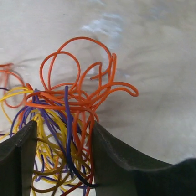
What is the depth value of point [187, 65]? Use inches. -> 6.2 in
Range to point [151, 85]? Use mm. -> 166 mm
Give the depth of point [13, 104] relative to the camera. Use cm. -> 20.0 cm
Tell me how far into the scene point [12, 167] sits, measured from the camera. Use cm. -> 7.2 cm
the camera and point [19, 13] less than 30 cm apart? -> yep
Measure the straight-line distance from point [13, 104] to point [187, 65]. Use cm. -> 16.3 cm
